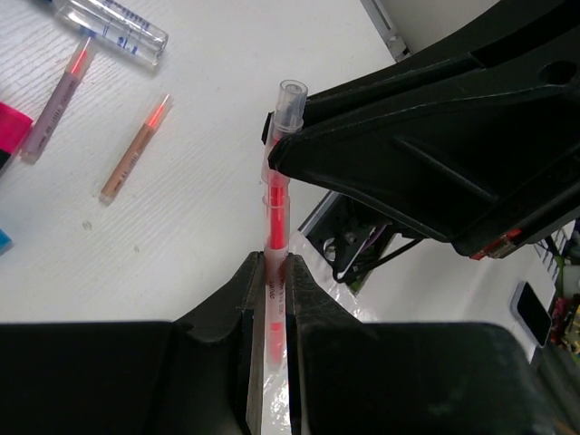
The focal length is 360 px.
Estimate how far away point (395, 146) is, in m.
0.111
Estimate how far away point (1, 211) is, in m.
0.274
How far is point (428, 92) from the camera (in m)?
0.100
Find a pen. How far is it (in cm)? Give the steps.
Pixel: (128, 162)
Edge pixels: (102, 202), (170, 95)
Size in the image = √((170 − 102)² + (202 − 95)²) = 127 px
Real size ≈ 12.2 cm
Depth = focal length × real size / size in the image = 360 × 12.2 / 127 = 34.6 cm
